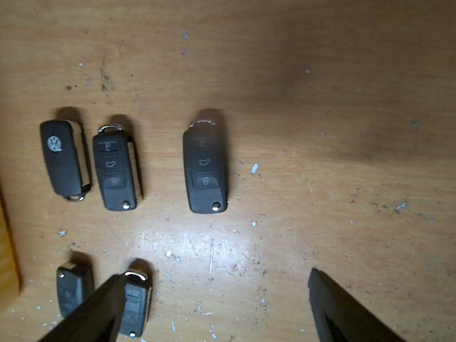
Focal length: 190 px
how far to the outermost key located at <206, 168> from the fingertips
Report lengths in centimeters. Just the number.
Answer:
7.3
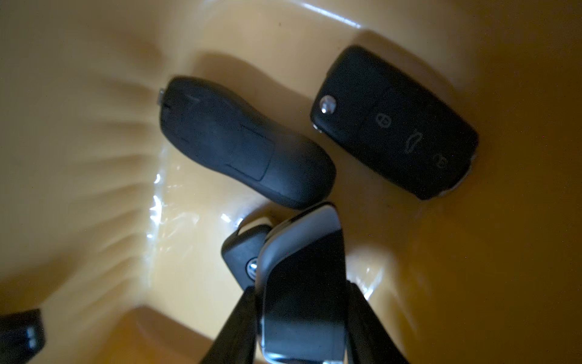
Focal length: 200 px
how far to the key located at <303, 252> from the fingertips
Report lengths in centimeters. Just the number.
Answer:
3.3
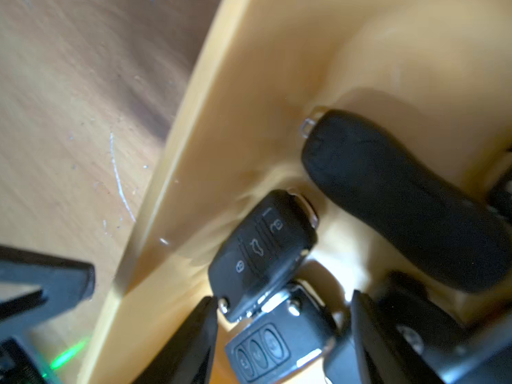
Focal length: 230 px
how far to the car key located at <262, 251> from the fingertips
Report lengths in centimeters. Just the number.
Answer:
2.2
